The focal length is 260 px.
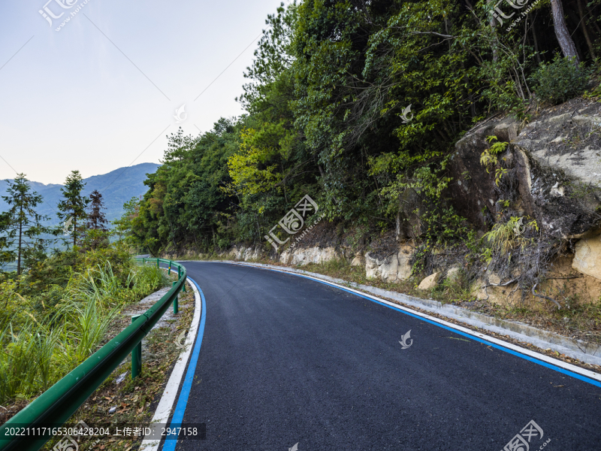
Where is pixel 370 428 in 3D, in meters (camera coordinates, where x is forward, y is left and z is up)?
(2.24, -0.60, -1.74)

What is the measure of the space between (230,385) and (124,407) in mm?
1055

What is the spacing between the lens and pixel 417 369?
10.3ft

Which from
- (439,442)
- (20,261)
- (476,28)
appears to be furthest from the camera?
(20,261)

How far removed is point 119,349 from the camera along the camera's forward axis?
2.37 m

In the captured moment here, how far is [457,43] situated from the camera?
674cm

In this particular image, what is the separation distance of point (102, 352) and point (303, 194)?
1328 centimetres

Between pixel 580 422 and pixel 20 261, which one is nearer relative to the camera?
pixel 580 422

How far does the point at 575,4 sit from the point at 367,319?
8.87m

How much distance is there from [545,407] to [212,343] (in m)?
4.12

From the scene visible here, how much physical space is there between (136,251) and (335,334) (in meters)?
9.27

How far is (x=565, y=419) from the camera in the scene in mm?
2282

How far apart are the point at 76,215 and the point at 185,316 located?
20.1 m

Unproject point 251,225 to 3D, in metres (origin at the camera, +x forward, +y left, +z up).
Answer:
(19.75, 3.83, -0.01)

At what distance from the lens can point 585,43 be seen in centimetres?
637

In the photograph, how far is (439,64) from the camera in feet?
21.7

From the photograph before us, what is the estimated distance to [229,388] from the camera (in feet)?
9.46

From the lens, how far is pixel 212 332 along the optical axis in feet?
15.4

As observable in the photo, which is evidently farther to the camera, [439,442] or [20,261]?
[20,261]

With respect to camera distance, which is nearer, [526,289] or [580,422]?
[580,422]

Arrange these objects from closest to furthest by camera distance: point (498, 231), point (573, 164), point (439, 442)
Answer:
point (439, 442) < point (573, 164) < point (498, 231)

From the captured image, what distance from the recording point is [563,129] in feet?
14.7

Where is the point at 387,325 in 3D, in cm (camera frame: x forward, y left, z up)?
(460, -152, -177)
